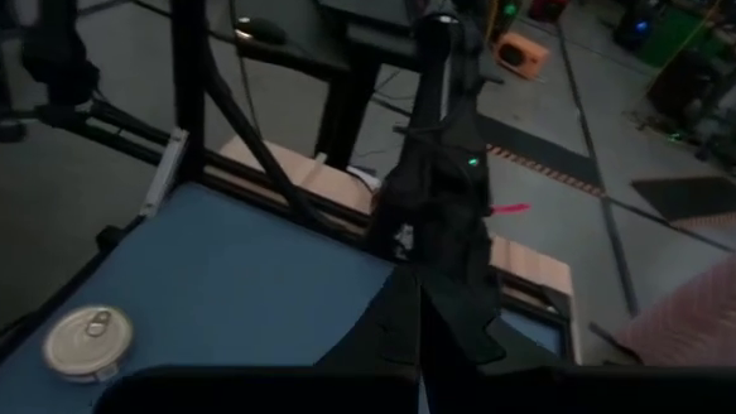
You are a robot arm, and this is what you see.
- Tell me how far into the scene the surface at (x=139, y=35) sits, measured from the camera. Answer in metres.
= 2.650
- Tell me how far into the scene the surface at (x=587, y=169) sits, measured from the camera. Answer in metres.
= 2.934
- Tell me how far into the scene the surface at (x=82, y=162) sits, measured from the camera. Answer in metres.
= 1.746
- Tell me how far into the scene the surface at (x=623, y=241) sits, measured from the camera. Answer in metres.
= 2.424
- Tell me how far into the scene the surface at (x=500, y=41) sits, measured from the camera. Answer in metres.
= 3.854
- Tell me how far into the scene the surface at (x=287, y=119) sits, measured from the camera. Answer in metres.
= 2.413
